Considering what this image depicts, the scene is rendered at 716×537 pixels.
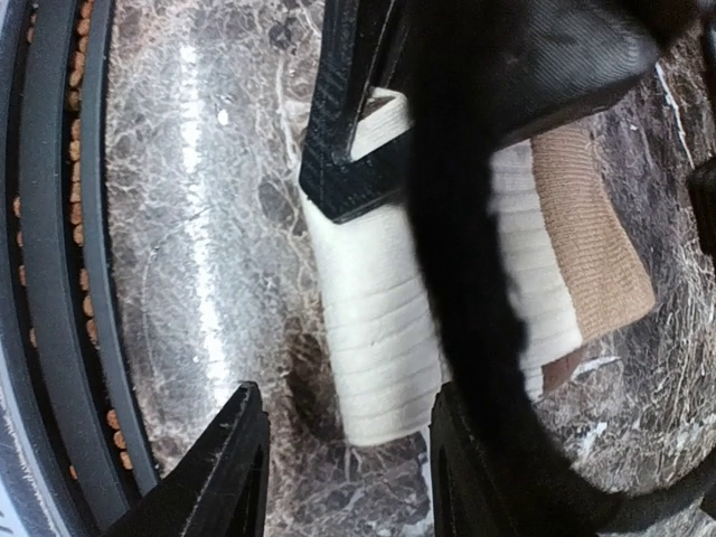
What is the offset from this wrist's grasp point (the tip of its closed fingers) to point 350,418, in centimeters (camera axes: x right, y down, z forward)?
(0.0, 1.0, 1.8)

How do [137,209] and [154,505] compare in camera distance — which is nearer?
[154,505]

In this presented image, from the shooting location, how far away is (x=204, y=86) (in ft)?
0.348

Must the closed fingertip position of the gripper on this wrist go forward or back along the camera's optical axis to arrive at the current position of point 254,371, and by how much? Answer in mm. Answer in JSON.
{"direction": "forward", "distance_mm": 33}

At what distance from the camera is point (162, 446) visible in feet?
0.371

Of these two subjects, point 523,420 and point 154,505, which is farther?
point 523,420

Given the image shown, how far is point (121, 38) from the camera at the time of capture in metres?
0.101

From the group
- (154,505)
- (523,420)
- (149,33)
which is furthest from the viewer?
(523,420)

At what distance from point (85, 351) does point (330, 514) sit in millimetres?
105

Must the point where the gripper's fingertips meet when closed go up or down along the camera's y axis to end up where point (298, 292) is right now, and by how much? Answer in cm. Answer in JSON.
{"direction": "up", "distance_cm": 2.3}

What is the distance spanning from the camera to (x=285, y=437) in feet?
0.382

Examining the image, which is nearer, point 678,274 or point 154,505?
point 154,505

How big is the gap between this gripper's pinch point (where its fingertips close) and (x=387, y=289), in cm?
2.9

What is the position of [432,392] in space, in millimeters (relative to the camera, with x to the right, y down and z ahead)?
(23, 33, 98)

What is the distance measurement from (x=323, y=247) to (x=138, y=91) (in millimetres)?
83

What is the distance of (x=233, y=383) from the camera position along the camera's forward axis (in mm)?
114

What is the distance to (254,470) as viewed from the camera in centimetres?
6.8

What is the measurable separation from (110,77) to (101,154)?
0.028 meters

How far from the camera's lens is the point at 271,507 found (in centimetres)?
11.8

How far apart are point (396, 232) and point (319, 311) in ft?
0.121

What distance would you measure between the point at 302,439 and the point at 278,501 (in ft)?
0.095

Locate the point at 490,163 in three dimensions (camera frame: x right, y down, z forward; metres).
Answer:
(0.042, -0.031, 0.104)

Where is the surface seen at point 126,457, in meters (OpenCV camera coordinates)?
(-0.082, 0.070, 0.115)

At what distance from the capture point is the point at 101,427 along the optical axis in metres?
0.112

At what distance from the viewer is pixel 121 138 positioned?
10.5 cm

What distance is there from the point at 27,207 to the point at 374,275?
123mm

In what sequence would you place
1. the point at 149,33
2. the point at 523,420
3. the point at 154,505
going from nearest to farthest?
the point at 154,505
the point at 149,33
the point at 523,420
